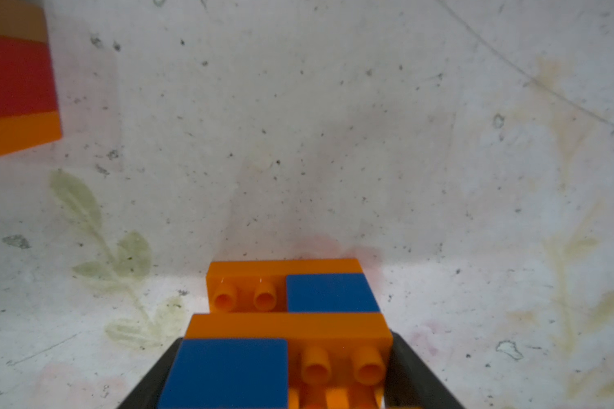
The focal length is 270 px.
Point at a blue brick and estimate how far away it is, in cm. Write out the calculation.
Location: (226, 373)
Edges: (168, 374), (287, 374)
Span in pixels = 287 - 168 = 119 px
True span: about 3.2 cm
Depth = focal length * true span / span in pixels = 270 * 3.2 / 119 = 7.3 cm
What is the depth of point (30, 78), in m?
0.08
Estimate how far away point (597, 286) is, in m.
0.13
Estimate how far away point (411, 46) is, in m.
0.09
